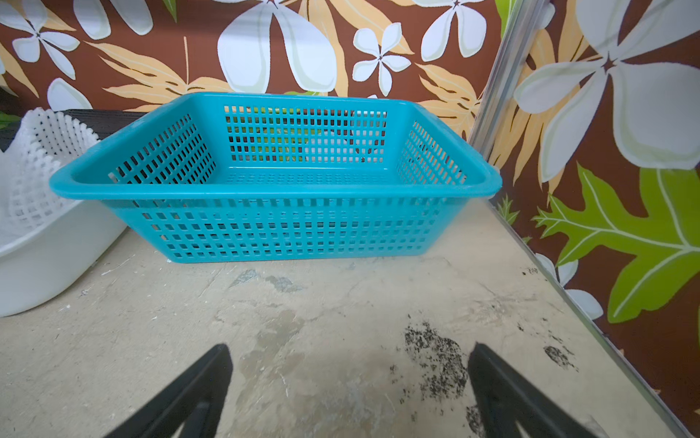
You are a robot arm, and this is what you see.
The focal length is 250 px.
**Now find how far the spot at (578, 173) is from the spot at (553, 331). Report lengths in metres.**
About 0.198 m.

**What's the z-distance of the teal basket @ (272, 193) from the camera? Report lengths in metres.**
About 0.180 m.

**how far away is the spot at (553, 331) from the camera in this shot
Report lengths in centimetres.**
About 22.6 cm.

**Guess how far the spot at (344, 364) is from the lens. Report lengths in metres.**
About 0.193 m.

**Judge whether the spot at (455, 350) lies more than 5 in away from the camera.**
Yes.

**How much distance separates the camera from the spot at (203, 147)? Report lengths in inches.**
About 14.0 in.

